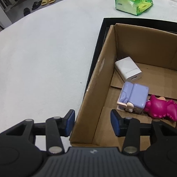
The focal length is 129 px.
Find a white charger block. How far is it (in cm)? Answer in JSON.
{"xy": [128, 71], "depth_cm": 23.6}
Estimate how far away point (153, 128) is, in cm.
8.3
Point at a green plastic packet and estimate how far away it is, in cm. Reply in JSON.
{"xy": [134, 2], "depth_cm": 34.7}
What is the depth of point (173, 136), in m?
0.063
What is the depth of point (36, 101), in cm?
28.8
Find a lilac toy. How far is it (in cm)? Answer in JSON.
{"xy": [136, 97], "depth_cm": 19.4}
